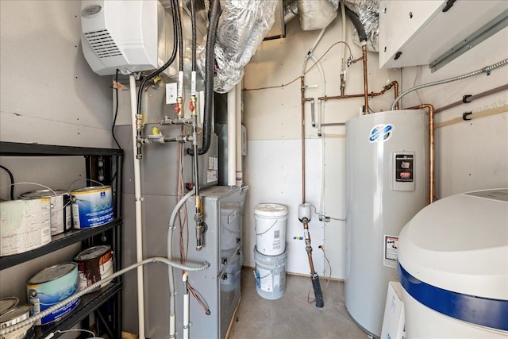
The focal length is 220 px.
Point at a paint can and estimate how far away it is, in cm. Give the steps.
Pixel: (53, 290)
Opposite edges: (36, 324), (69, 263)
Size in the image = √((69 − 36)² + (324 − 263)²) = 69 px
True size ≈ 24.1 cm
Distance = focal length × true size / size in the image = 220 × 24.1 / 69 = 76.8 cm
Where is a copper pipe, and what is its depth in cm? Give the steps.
Pixel: (303, 136)
Opposite edges: (302, 76), (303, 202)
Size in the image = √((303 − 302)² + (202 − 76)²) = 126 px
True size ≈ 88.2 cm
Distance = focal length × true size / size in the image = 220 × 88.2 / 126 = 154.0 cm
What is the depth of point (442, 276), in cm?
55.4
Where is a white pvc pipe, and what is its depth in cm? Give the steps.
Pixel: (239, 137)
Opposite edges: (238, 82), (239, 186)
Size in the image = √((239 − 238)² + (186 − 82)²) = 104 px
True size ≈ 65.2 cm
Distance = focal length × true size / size in the image = 220 × 65.2 / 104 = 137.9 cm
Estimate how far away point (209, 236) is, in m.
0.953
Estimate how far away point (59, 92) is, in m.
0.914
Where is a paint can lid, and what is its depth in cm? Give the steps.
Pixel: (51, 273)
Opposite edges: (26, 283), (77, 264)
Size in the image = √((77 − 26)² + (283 − 264)²) = 54 px
True size ≈ 19.7 cm
Distance = focal length × true size / size in the image = 220 × 19.7 / 54 = 80.3 cm
